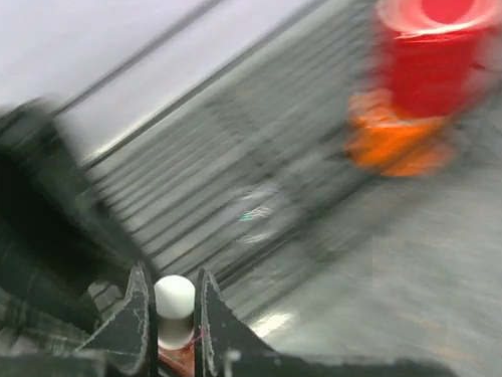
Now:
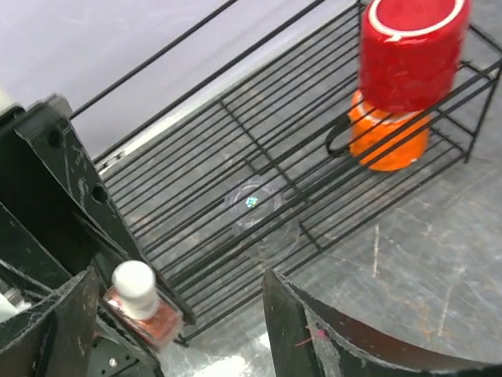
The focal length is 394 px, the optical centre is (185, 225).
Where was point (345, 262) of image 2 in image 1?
[352, 277]
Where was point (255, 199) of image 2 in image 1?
[262, 210]
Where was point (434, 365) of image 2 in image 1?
on the gripper
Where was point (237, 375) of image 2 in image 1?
out of view
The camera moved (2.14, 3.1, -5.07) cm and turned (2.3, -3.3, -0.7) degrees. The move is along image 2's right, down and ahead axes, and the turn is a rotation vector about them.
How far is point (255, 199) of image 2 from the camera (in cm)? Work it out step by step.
In image 1: (262, 210)
Lens distortion: small
Corrected for the turn = (262, 210) rotated by (-2.3, 3.3, 0.7) degrees = (286, 227)
Disparity in x = 286 − 255 = 31 px
Pixels from centre = 286 − 185 = 101 px
Depth = (focal length × move right − pixels from centre × move ahead) / disparity = (394 × 2.14 − 101 × (-5.07)) / 31 = (843.16 − (-512.07)) / 31 = 1355.23 / 31 = 43.7 cm
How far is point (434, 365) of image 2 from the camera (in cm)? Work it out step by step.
In image 1: it moves with the camera, so can't triangulate
Estimated depth ≈ 6.2 cm
